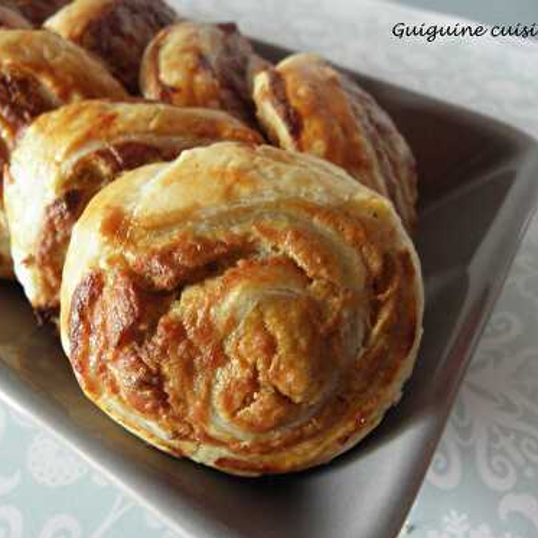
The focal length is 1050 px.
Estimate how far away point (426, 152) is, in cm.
24.3
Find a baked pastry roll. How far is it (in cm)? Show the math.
Pixel: (243, 307)
Endpoints: (64, 279), (419, 333)
Span in pixels = sqrt((419 - 64)^2 + (333 - 279)^2) = 359 px
Actual span: about 6.3 cm
Depth = focal length * actual span / span in pixels = 1050 * 6.3 / 359 = 18.4 cm
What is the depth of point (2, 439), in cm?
21.8
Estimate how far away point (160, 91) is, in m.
0.223
